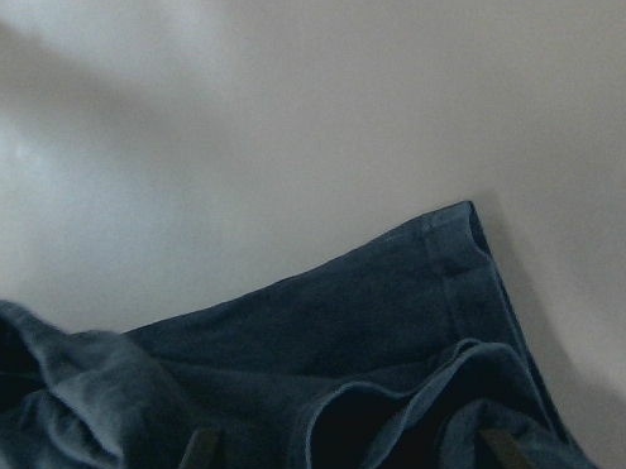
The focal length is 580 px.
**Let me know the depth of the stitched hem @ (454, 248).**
I'd estimate 247 millimeters.

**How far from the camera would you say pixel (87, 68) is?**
Around 364 millimeters.

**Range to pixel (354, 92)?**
That's 291 millimeters.

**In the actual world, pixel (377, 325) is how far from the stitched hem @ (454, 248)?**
Looks like 48 millimeters.

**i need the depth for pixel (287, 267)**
Pixel (287, 267) sits about 276 millimeters away.

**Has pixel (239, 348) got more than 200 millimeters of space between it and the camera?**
Yes.

